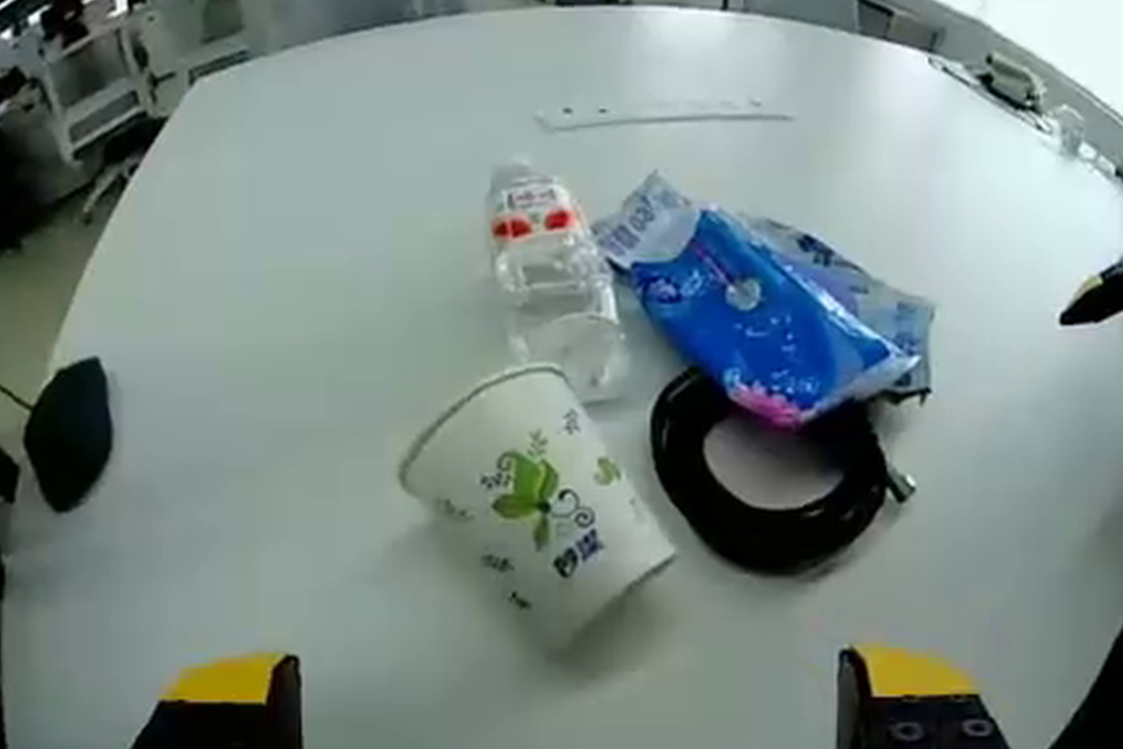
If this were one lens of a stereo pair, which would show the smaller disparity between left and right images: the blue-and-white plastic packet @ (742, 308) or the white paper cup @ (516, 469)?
the blue-and-white plastic packet
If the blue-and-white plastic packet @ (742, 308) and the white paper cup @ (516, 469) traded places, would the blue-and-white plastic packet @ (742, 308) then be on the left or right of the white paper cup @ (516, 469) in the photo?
left
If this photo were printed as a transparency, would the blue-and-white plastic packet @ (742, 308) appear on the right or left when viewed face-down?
left
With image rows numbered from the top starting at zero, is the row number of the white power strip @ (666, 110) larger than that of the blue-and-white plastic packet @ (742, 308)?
no
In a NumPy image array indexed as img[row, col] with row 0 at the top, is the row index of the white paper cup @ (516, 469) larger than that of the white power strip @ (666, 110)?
yes
